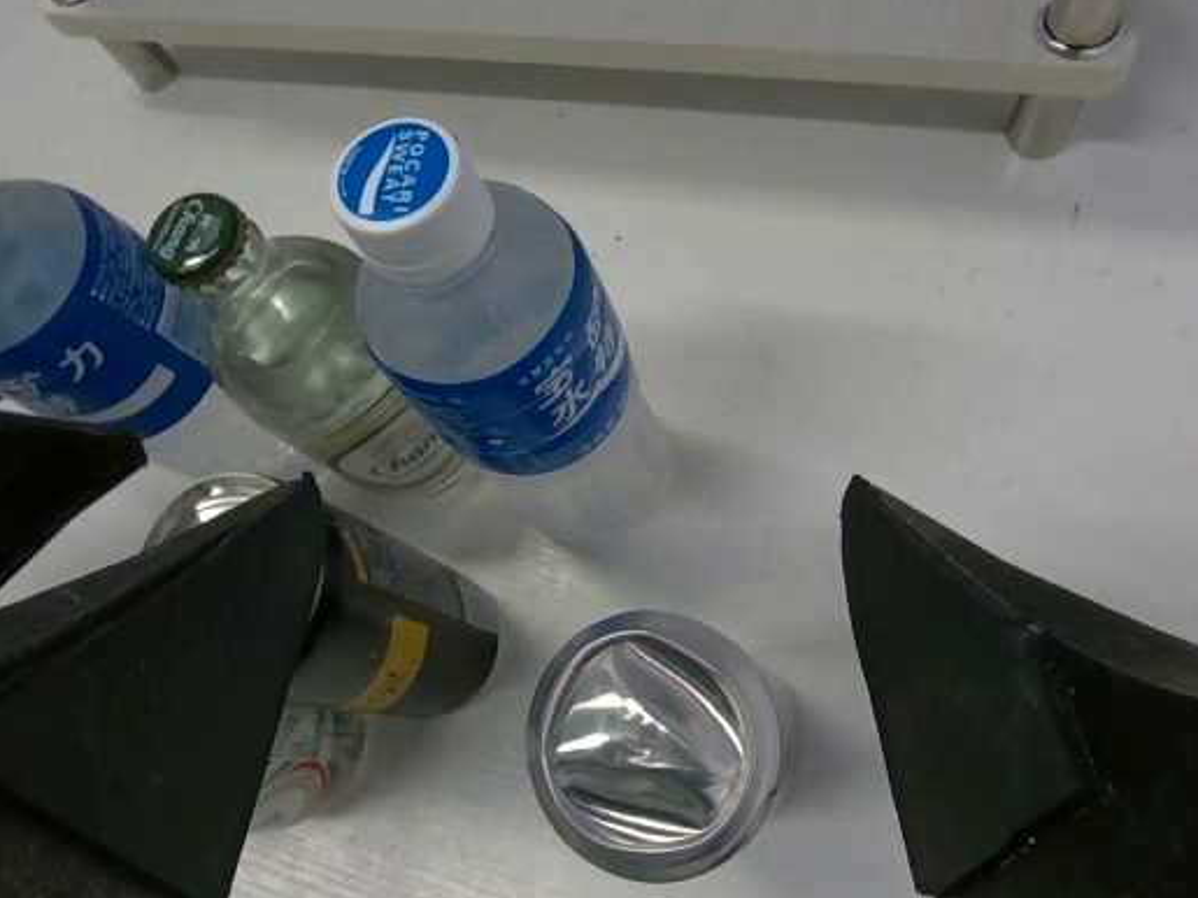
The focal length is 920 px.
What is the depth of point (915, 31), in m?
0.35
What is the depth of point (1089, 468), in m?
0.34
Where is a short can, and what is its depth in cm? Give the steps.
Location: (650, 743)
Endpoints: (654, 613), (654, 882)
Span in the image = 882 − 613 = 269 px
Physical span ≈ 5.5 cm
Distance = focal length × physical span / span in the image = 920 × 5.5 / 269 = 18.8 cm
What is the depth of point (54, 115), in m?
0.51
